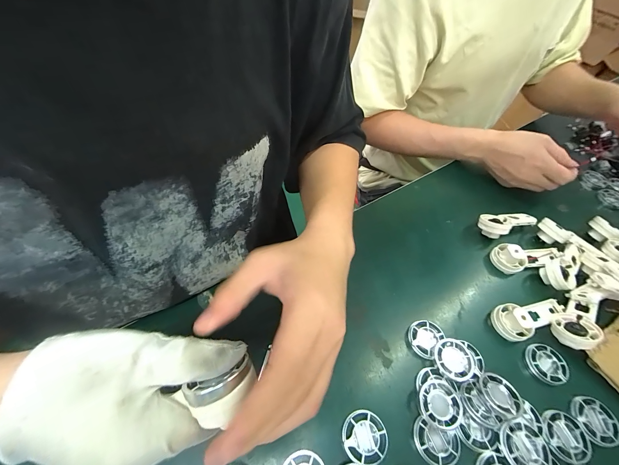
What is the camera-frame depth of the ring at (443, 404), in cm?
25.0
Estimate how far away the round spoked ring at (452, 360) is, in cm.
27.2
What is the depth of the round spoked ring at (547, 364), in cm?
28.5
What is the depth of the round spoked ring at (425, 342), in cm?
29.1
